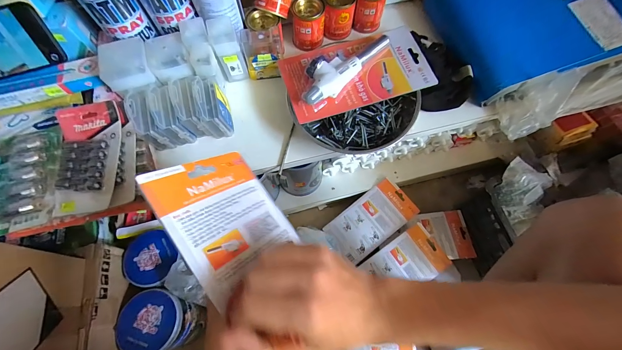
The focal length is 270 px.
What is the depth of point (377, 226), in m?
0.668
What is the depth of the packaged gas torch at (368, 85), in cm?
41.5
